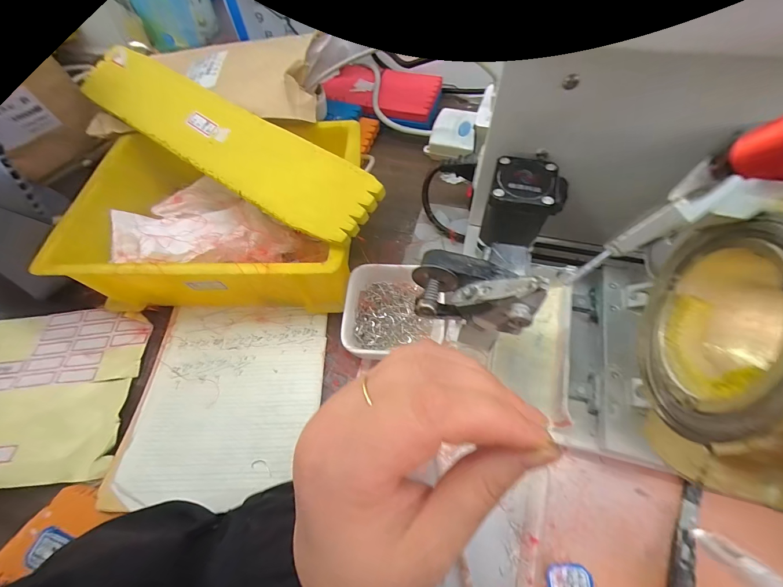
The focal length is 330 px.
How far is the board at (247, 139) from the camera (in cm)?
29.1
